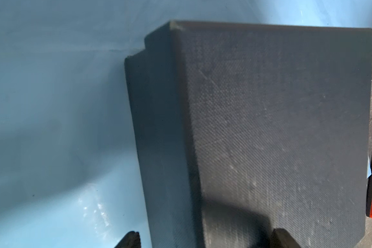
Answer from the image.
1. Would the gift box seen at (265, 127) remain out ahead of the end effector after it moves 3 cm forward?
no
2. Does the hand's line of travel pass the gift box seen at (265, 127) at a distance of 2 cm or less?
no
